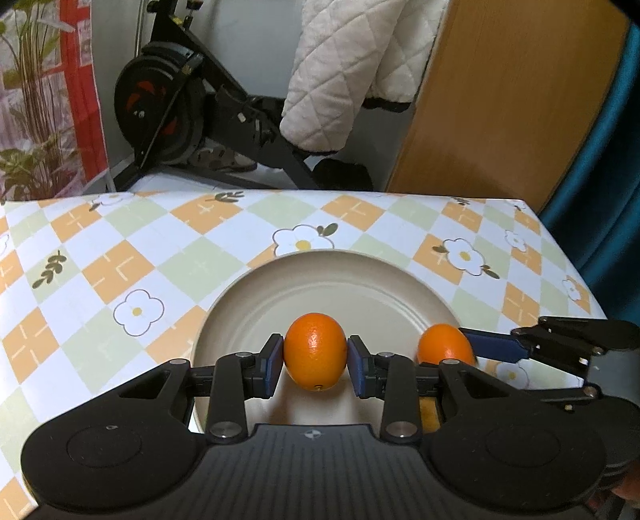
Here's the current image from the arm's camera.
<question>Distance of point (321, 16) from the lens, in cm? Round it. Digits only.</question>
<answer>46</answer>
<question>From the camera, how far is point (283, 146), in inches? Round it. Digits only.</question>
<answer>34</answer>
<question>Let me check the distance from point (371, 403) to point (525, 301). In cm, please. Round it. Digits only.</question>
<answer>23</answer>
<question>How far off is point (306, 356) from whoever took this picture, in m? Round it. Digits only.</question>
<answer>0.14</answer>
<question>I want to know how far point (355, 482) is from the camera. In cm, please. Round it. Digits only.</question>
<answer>5</answer>
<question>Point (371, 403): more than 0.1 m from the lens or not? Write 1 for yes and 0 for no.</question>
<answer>1</answer>
